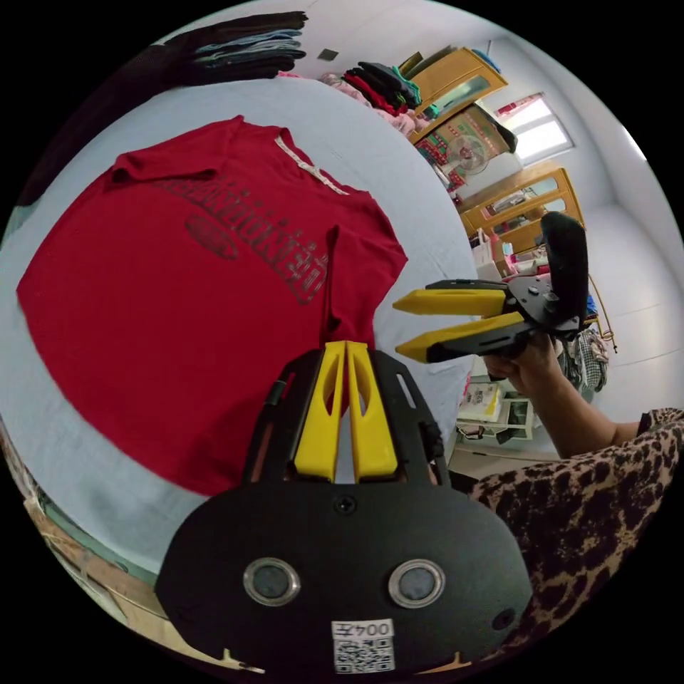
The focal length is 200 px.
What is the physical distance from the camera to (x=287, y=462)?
0.061m

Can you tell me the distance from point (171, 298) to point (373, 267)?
0.246m

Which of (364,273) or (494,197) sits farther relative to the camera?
(494,197)

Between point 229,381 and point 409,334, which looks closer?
point 229,381

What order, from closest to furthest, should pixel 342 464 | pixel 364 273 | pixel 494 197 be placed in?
pixel 342 464 < pixel 364 273 < pixel 494 197

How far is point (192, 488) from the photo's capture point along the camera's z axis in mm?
125

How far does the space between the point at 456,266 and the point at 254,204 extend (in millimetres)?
478

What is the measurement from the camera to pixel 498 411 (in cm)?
127.3

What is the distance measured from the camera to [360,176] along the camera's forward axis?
0.306 meters

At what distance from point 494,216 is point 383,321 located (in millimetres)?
3346

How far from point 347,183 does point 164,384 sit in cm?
38.9

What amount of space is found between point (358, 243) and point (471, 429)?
6.261 ft

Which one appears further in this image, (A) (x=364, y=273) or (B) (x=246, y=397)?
(A) (x=364, y=273)

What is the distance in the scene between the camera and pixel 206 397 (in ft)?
0.488

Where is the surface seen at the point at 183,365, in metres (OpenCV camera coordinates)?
(-0.138, 0.015, 0.141)

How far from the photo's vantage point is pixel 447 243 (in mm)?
447

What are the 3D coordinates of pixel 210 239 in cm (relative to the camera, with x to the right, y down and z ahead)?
(-13.7, -11.2, 16.2)

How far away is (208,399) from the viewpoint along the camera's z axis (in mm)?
149

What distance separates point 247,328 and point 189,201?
0.171m

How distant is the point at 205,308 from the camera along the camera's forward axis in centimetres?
15.7

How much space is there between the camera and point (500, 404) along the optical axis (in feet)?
4.272

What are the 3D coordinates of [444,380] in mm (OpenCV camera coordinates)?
(186, 59, 341)

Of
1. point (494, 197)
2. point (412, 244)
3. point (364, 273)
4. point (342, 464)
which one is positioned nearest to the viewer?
point (342, 464)
